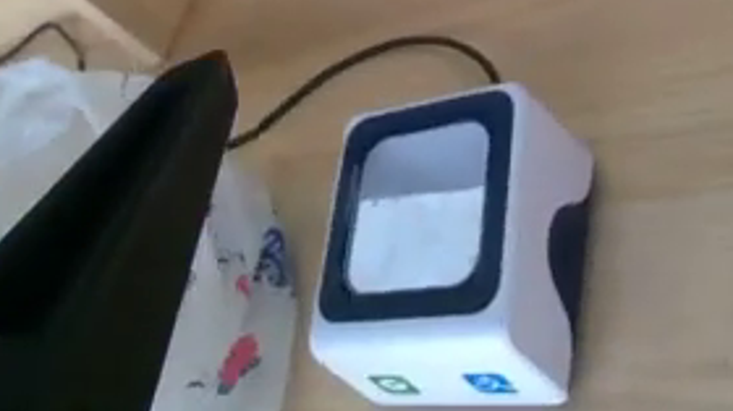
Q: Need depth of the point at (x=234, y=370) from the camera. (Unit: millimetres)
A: Around 383mm.
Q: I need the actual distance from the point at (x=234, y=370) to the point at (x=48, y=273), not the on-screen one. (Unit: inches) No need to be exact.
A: Close to 12in.
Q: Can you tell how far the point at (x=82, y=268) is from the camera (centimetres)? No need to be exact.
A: The depth is 9cm.
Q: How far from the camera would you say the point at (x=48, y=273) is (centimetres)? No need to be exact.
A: Approximately 9cm.
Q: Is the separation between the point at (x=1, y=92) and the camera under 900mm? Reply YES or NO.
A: YES
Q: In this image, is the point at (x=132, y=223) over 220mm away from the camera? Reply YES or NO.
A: NO
